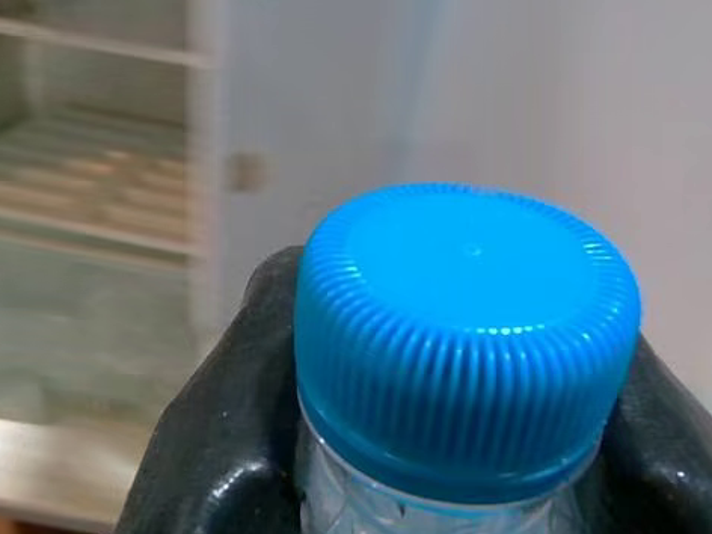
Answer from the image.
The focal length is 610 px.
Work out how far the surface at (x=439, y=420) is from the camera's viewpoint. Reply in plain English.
In camera coordinates, the surface at (x=439, y=420) has a depth of 5.4cm.
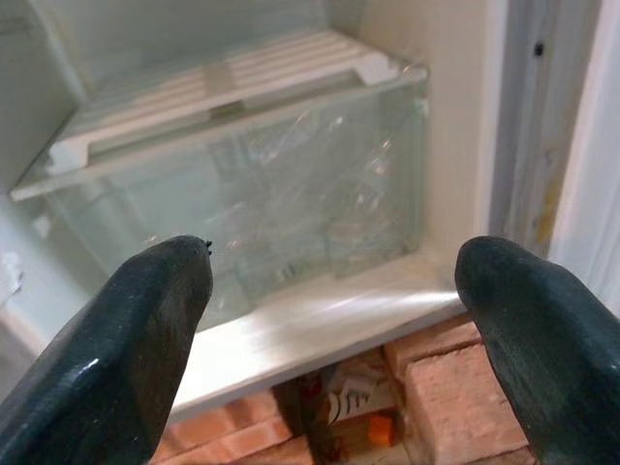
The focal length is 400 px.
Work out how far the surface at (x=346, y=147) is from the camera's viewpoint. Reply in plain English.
In camera coordinates, the surface at (x=346, y=147) has a depth of 38.4cm.
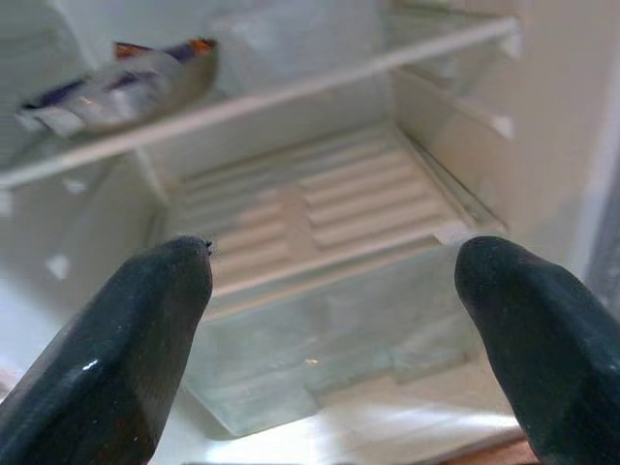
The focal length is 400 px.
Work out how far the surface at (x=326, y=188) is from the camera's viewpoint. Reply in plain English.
In camera coordinates, the surface at (x=326, y=188) has a depth of 44.9cm.
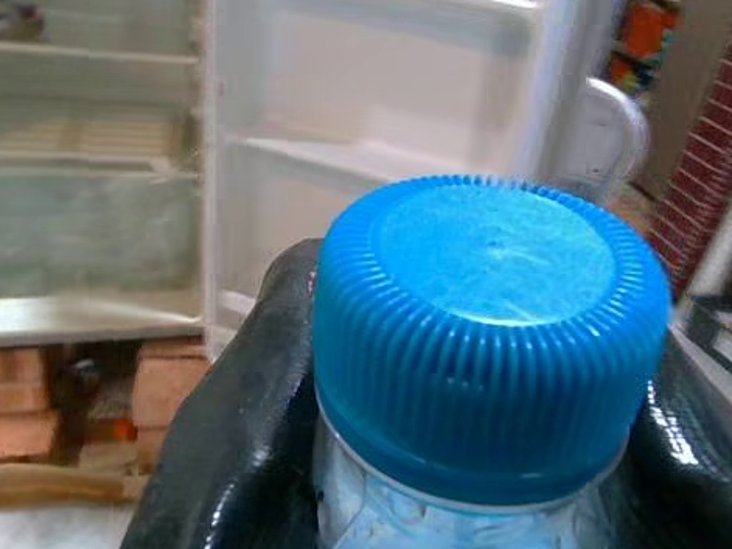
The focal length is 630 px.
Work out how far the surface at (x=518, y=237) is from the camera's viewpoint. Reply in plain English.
In camera coordinates, the surface at (x=518, y=237) has a depth of 6.4cm.
